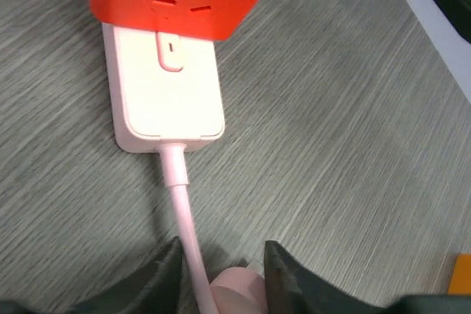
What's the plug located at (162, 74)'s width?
0.046m
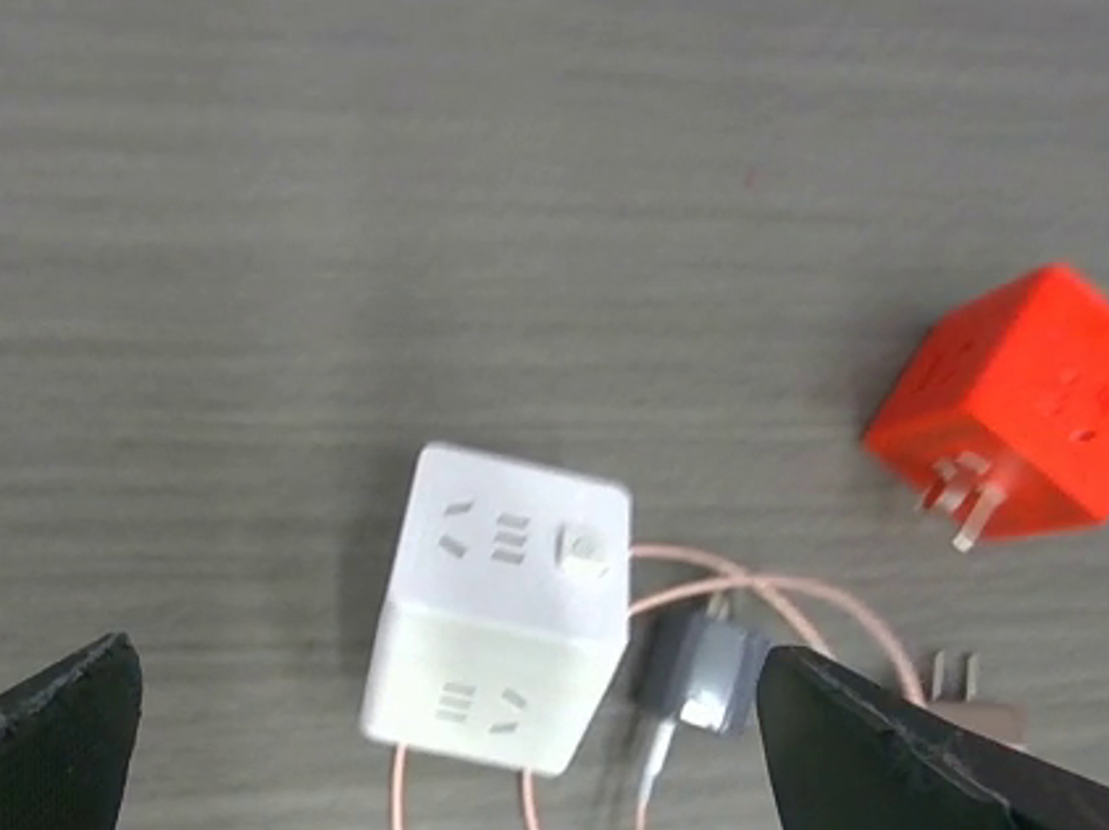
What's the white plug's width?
0.058m
